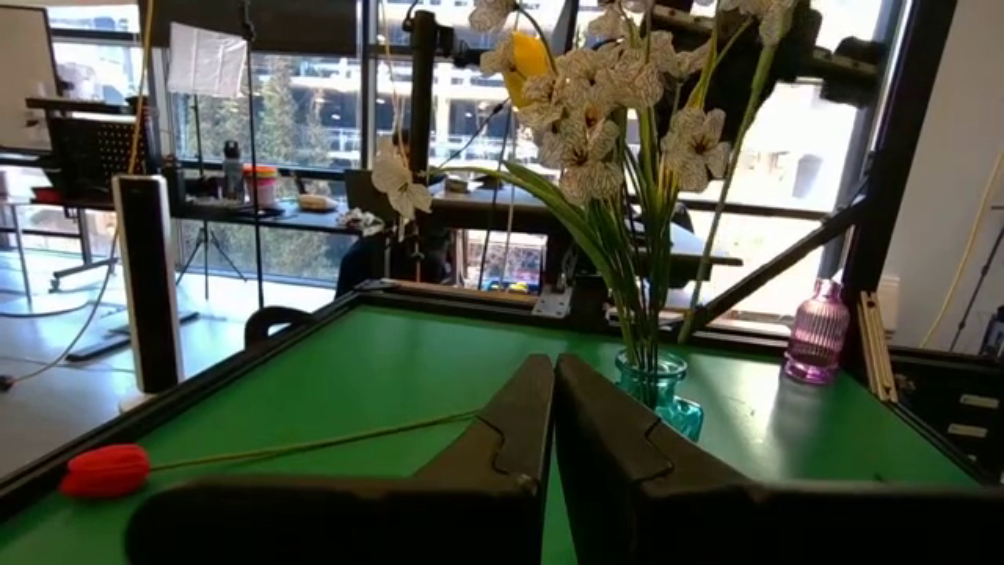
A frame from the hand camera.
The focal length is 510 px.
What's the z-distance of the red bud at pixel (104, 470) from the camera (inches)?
Roughly 13.5 in

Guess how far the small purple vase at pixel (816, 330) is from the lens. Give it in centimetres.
Roughly 63.9 cm

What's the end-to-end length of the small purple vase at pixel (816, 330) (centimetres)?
Roughly 13.7 cm

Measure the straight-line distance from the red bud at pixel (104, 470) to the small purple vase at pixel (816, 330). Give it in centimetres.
Roughly 73.4 cm

